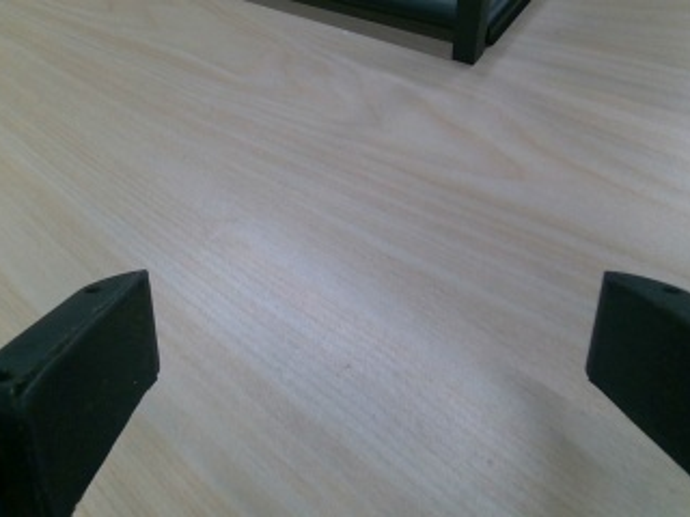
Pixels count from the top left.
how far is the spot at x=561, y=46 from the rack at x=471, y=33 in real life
4.3 cm
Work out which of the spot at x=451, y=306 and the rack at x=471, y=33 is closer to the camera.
the spot at x=451, y=306
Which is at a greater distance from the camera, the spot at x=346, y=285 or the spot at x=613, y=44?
the spot at x=613, y=44
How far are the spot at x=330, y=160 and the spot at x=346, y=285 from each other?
5.4 cm
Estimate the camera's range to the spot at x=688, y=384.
7.3 cm
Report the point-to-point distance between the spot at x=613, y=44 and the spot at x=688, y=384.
17.3 cm
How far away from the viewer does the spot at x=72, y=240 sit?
16.1 cm
